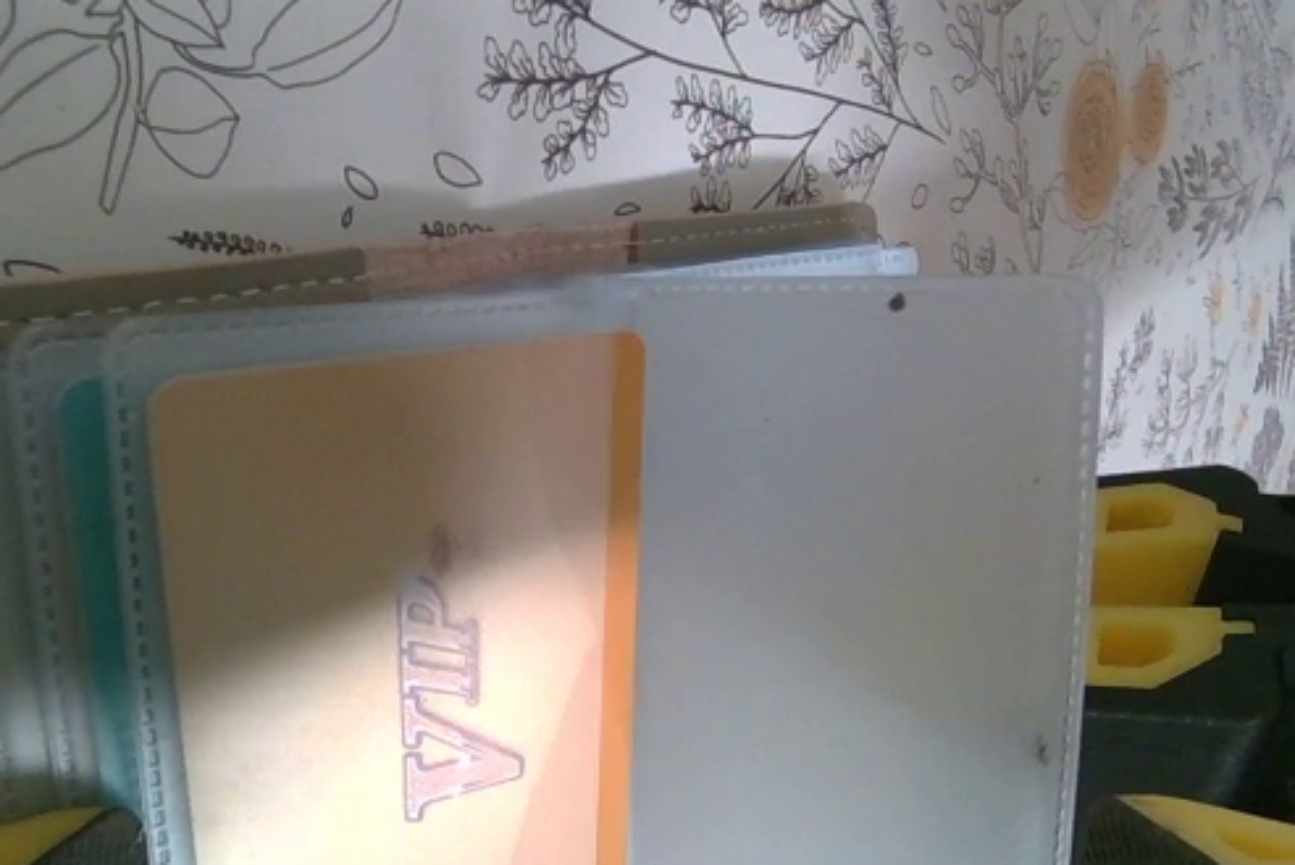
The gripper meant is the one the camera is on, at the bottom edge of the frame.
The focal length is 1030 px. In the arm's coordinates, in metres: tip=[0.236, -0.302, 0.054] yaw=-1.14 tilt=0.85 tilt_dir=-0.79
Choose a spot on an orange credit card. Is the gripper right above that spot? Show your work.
Orange credit card: at (400, 687)
Where the gripper would land: (434, 761)
Offset right in the image ≈ -0.003 m
Offset up in the image ≈ 0.009 m
Image right, in the arm's axes = (cos(yaw), sin(yaw)) = (cos(-1.14), sin(-1.14)) = (0.418, -0.909)
Image up, in the arm's axes = (-sin(yaw), cos(yaw)) = (0.909, 0.418)
Move = offset right · image right + offset up · image up = -0.003 · (0.418, -0.909) + 0.009 · (0.909, 0.418) = (0.007, 0.006) m
Goal = tip + move = (0.236, -0.302) + (0.007, 0.006) = (0.243, -0.296) m
Distance to move = √(0.007² + 0.006²) = 0.009 m
Lined up (within 0.02 m)? 0.009 < 0.02, so yes
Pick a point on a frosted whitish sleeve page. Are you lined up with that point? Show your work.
Frosted whitish sleeve page: at (857, 658)
Where the gripper would land: (434, 761)
Offset right in the image ≈ 0.036 m
Offset up in the image ≈ 0.009 m
Image right, in the arm's axes = (cos(yaw), sin(yaw)) = (cos(-1.14), sin(-1.14)) = (0.418, -0.909)
Image up, in the arm's axes = (-sin(yaw), cos(yaw)) = (0.909, 0.418)
Move = offset right · image right + offset up · image up = 0.036 · (0.418, -0.909) + 0.009 · (0.909, 0.418) = (0.023, -0.029) m
Goal = tip + move = (0.236, -0.302) + (0.023, -0.029) = (0.259, -0.331) m
Distance to move = √(0.023² + (-0.029)²) = 0.037 m
Lined up (within 0.02 m)? 0.037 ≥ 0.02, so no
